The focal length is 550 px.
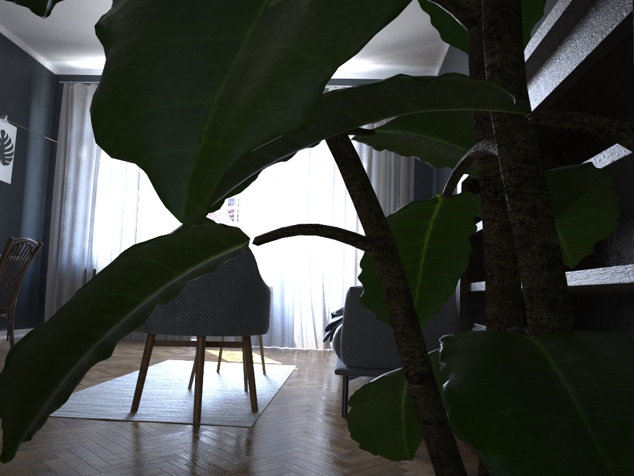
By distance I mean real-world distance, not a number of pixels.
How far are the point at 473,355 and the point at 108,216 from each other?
6187mm

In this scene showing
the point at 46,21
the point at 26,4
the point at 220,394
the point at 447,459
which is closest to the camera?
the point at 447,459

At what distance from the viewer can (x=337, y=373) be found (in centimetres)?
244

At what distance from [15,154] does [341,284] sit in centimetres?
357

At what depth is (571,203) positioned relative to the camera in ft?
1.22

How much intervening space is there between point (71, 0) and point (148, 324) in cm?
371

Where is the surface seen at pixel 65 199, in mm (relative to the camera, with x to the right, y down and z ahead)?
(-2741, -510, 5980)

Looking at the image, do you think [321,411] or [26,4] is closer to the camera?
[26,4]

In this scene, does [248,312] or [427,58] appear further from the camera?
[427,58]

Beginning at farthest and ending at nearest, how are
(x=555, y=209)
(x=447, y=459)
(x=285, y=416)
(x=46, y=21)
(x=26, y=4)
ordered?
1. (x=46, y=21)
2. (x=285, y=416)
3. (x=26, y=4)
4. (x=555, y=209)
5. (x=447, y=459)

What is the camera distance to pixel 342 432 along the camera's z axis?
7.17 ft

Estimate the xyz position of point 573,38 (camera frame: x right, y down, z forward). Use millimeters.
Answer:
(548, -445, 1176)

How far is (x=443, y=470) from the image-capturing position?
1.00 ft

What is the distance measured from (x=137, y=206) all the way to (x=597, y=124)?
19.7ft

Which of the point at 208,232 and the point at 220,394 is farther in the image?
the point at 220,394

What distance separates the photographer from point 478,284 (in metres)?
2.10

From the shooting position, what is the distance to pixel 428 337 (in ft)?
7.84

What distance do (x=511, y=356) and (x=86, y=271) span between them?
619 cm

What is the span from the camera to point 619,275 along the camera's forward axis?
1009 millimetres

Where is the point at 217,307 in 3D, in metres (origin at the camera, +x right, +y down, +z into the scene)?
(-0.42, 0.25, 2.31)

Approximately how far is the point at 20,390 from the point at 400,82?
0.75ft

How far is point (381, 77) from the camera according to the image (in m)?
6.04

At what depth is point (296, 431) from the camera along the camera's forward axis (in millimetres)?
2179
